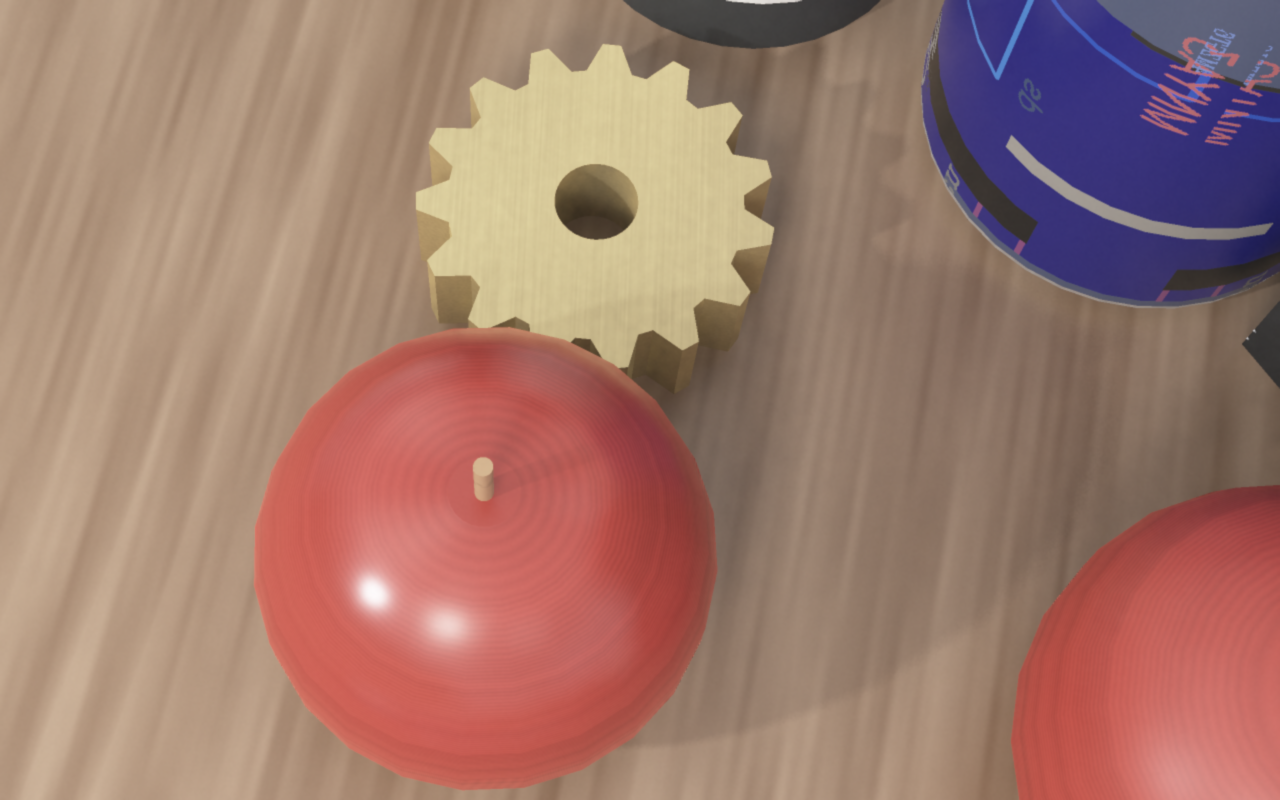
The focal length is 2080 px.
Based on this photo, what's the distance between the spot at <667, 466> and the gear at <613, 175> (centimetres)?
=> 6.9 centimetres
Based on this photo, what's the distance between the spot at <618, 521> and the spot at <831, 231> (centimetres)?
=> 9.7 centimetres
Based on this photo, what's the distance between the spot at <253, 606> and the spot at <1158, 293> (centimetres)?
=> 15.3 centimetres
